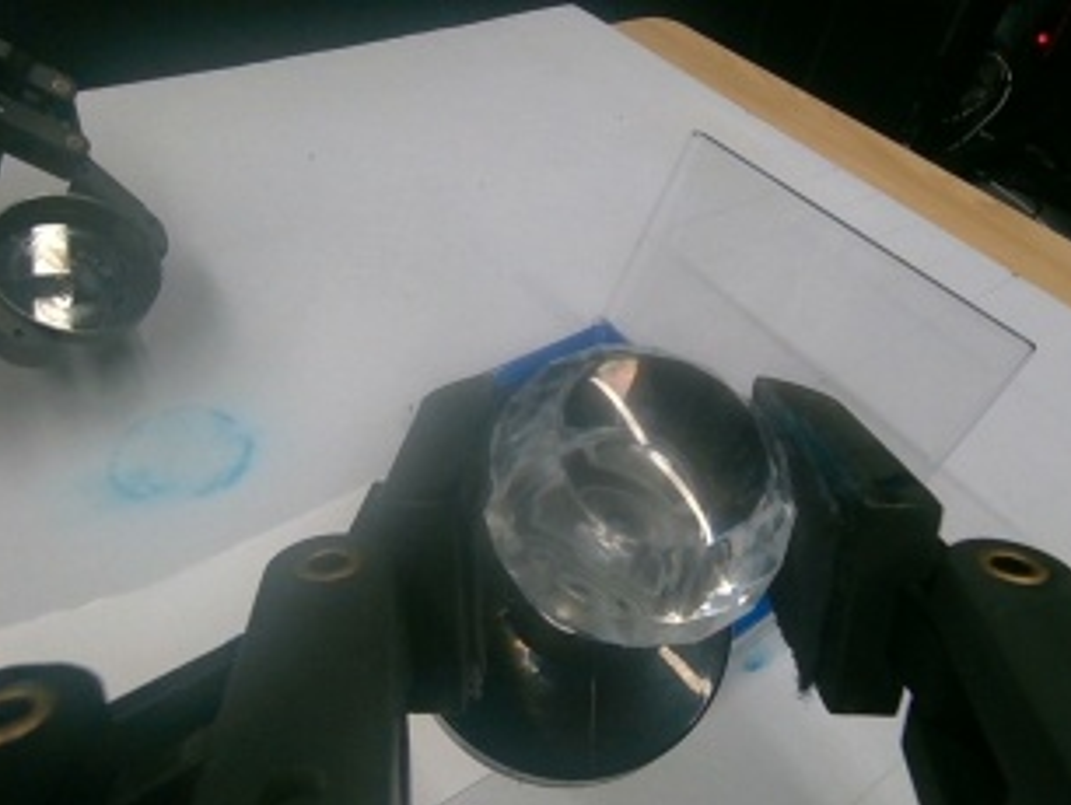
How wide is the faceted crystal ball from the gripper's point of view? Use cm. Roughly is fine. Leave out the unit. 4
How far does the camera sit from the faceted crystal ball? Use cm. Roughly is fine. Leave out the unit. 8
